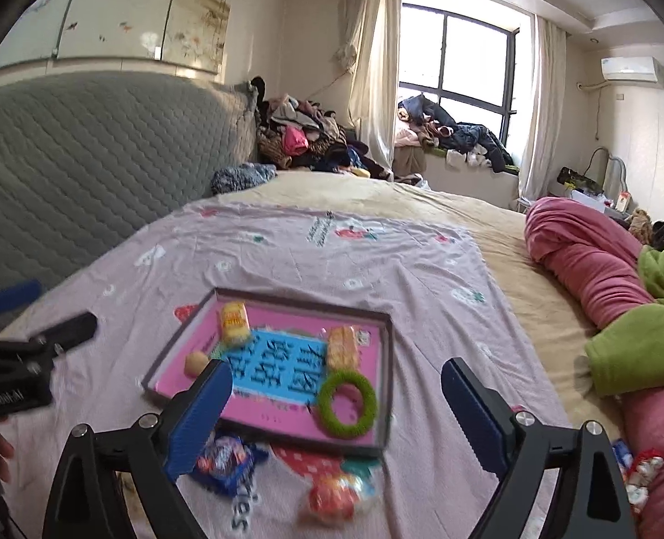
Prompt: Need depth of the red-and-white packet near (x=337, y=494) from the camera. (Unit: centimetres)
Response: 17.3

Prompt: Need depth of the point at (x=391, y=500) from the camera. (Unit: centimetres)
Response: 19.9

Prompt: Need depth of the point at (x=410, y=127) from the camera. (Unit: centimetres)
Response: 242.8

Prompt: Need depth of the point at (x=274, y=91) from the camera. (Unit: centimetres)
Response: 221.0

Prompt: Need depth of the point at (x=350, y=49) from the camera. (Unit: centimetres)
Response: 197.0

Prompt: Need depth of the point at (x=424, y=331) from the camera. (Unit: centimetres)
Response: 43.6

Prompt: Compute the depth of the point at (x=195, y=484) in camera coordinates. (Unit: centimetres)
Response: 19.7

